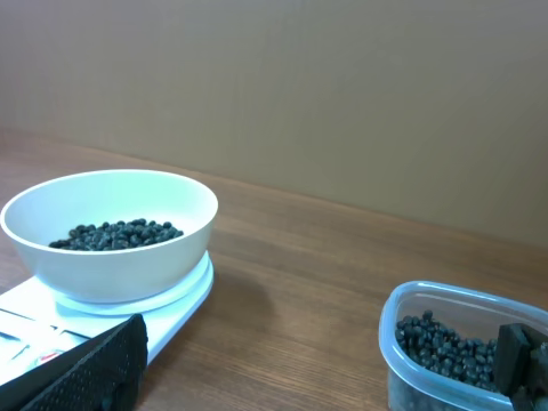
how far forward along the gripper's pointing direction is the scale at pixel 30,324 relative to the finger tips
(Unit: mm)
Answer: 153 millimeters
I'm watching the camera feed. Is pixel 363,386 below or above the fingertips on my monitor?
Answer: below
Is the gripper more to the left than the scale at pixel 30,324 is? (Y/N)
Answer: N
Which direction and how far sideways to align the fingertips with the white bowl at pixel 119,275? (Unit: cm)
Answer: left 15.6 centimeters
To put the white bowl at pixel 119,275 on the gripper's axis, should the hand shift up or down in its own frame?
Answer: down
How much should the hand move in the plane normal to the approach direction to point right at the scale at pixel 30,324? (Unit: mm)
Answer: left 239 millimeters; down 138 millimeters
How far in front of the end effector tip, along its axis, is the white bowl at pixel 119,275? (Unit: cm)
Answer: 15.4 centimeters
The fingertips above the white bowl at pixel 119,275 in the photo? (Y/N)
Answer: N
